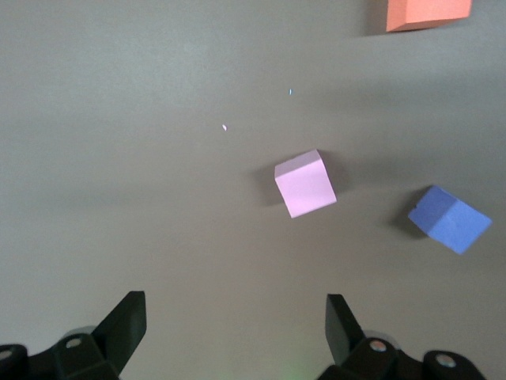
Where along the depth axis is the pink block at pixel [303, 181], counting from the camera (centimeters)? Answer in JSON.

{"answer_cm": 38.4}

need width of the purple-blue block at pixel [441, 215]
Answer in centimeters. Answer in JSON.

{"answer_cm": 5.8}

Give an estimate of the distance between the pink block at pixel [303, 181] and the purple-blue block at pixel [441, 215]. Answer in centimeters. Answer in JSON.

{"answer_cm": 18.8}

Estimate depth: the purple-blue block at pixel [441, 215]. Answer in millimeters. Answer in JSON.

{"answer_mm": 396}

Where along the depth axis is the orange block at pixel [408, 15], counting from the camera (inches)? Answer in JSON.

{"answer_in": 12.5}

